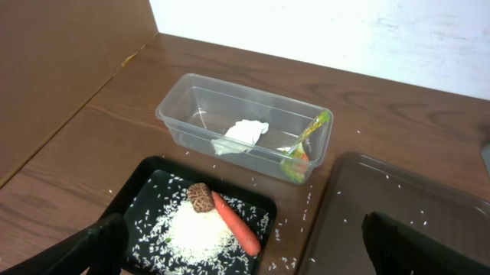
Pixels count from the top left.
the black tray seen at (155, 168) distance from fingertips - 17.2 in
fingertip plane to the carrot - 8.5 in
